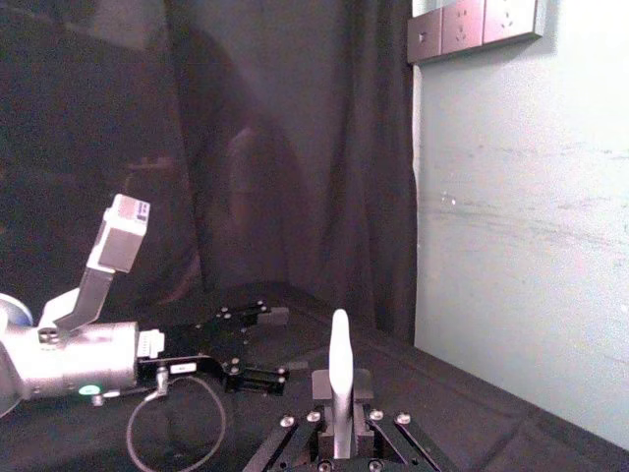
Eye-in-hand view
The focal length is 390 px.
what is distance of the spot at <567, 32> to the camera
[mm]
624
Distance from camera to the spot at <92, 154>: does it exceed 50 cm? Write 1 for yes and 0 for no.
1
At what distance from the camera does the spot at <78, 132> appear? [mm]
674
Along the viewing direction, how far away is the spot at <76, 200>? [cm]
69.7
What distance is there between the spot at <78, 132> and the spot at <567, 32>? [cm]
84.1
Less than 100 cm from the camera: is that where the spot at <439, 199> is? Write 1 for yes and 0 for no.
1
